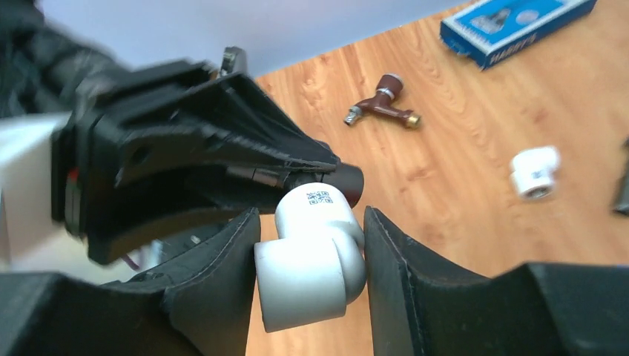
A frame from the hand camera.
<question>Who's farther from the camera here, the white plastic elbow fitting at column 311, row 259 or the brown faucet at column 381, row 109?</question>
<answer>the brown faucet</answer>
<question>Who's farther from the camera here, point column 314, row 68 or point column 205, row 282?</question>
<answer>point column 314, row 68</answer>
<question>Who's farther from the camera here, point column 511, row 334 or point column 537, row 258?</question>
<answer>point column 537, row 258</answer>
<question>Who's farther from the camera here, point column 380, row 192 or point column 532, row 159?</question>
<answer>point column 380, row 192</answer>
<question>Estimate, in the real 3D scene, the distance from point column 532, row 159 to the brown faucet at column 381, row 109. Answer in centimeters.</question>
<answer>Somewhere around 21 centimeters.</answer>
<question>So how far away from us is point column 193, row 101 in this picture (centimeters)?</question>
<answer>The camera is 14 centimeters from point column 193, row 101.</answer>
